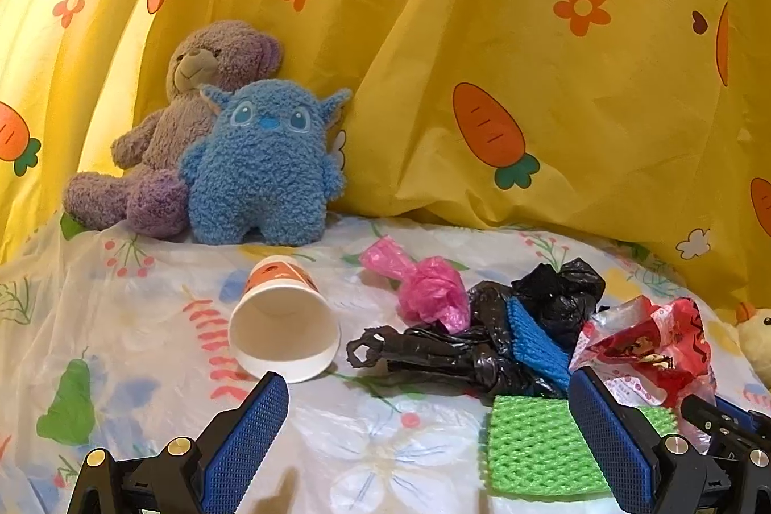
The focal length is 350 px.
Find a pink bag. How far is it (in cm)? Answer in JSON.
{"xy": [431, 292], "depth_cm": 26.9}
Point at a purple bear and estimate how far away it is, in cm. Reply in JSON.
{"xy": [228, 56], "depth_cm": 35.2}
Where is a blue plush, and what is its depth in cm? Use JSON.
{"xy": [263, 169], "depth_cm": 32.1}
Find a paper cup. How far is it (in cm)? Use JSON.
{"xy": [285, 330], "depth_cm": 20.4}
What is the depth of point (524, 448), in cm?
17.2
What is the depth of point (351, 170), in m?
0.398
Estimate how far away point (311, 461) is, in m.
0.164
